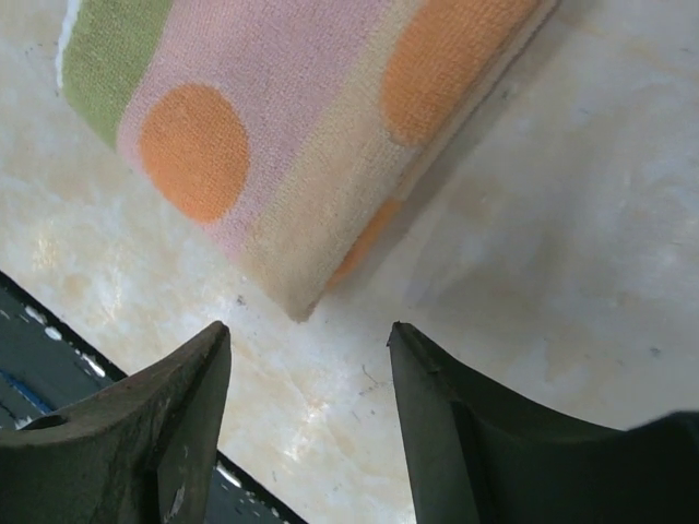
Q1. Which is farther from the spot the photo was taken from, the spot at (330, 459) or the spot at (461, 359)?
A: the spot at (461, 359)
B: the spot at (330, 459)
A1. B

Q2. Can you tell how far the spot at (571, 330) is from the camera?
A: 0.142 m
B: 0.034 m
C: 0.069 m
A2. A

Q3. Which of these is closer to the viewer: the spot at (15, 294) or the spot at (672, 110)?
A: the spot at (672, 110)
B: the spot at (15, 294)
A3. A

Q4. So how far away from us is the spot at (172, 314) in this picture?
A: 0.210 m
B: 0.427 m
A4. A

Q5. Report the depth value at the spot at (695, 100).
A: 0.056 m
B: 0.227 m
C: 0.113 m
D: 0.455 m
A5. C

